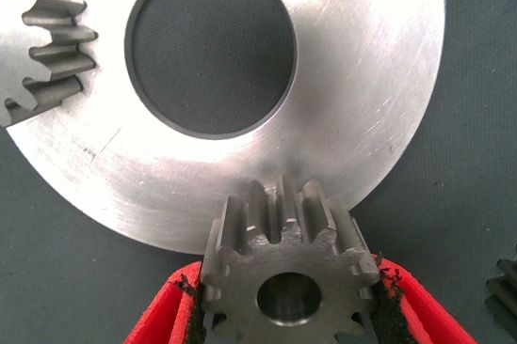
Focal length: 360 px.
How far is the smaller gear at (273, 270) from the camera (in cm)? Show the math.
Physical size: about 3.8 cm
Endpoints: (201, 273), (375, 266)
Size in the image = sqrt((375 - 201)^2 + (273 - 266)^2) = 174 px
Depth = focal length * physical size / size in the image = 360 * 3.8 / 174 = 7.9 cm
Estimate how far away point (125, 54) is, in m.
0.107
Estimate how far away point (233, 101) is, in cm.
11.7
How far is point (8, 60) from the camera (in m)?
0.080
